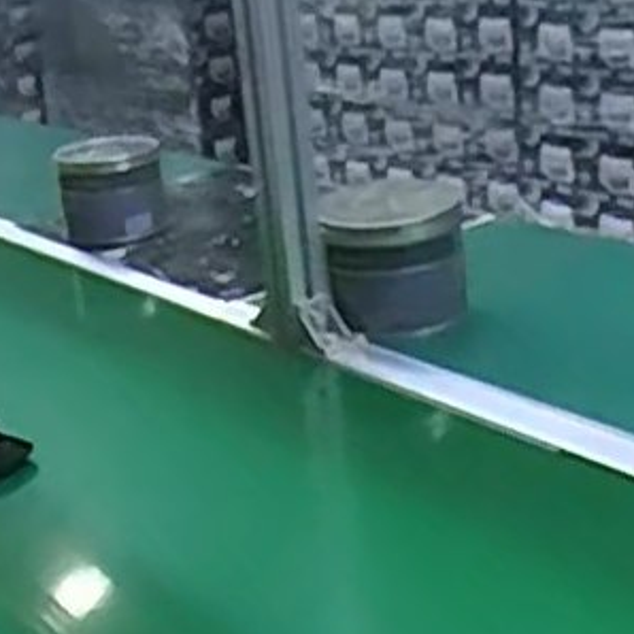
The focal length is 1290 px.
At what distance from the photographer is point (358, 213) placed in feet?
3.78

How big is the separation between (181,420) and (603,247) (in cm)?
57.0

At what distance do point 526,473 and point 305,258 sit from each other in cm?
29.4

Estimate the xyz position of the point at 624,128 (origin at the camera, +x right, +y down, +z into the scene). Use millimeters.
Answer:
(631, -389, 2762)

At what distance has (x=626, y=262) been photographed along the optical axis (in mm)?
1557

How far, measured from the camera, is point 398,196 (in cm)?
115.7

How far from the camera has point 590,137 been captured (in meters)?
2.81

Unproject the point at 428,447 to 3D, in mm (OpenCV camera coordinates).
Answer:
(105, 124, 1240)

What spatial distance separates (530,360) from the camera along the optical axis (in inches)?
63.24

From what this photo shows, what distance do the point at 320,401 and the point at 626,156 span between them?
1.78 meters

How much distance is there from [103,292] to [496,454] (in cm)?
56.9

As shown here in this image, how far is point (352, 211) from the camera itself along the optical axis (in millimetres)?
1151

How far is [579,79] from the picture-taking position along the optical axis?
9.186 ft

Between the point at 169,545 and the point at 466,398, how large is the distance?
804 millimetres

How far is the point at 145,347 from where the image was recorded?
161.1 cm

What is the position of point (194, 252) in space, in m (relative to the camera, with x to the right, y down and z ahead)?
(-0.144, -0.076, 1.514)

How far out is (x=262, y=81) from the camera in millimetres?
1072

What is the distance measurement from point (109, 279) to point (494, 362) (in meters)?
0.48
